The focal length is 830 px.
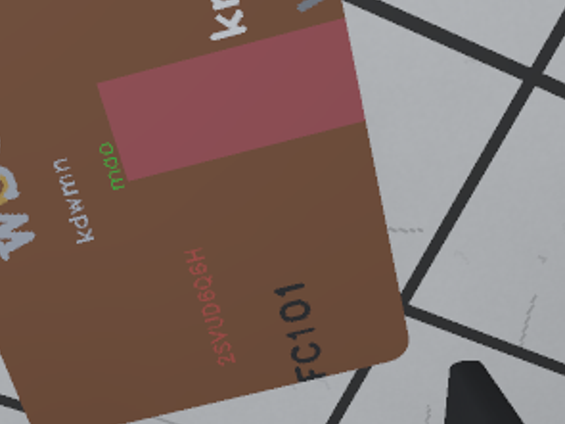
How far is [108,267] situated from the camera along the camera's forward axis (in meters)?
0.106

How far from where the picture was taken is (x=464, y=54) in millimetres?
101

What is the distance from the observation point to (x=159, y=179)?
0.334 feet

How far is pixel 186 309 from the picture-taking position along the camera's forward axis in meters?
0.109

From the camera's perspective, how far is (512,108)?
0.341 feet

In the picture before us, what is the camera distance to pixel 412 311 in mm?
114

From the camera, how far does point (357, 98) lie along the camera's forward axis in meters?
0.100

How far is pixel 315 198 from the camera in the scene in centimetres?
10.5

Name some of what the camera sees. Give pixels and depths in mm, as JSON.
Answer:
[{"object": "card", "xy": [113, 56], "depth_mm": 95}]
